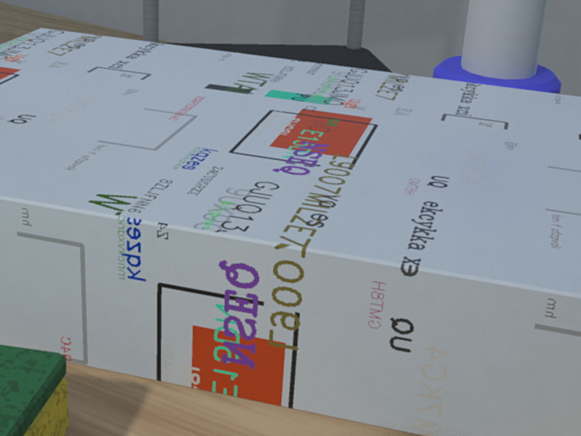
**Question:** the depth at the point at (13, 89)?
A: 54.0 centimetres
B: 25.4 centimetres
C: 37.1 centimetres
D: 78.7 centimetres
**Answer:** C

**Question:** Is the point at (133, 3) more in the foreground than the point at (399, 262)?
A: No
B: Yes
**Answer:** A

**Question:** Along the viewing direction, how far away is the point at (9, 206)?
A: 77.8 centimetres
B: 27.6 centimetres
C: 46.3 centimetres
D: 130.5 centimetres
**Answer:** B

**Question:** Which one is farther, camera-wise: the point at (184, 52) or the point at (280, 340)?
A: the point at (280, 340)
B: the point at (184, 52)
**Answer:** B

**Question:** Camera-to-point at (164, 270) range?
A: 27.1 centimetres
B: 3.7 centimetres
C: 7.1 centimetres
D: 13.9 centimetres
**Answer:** A

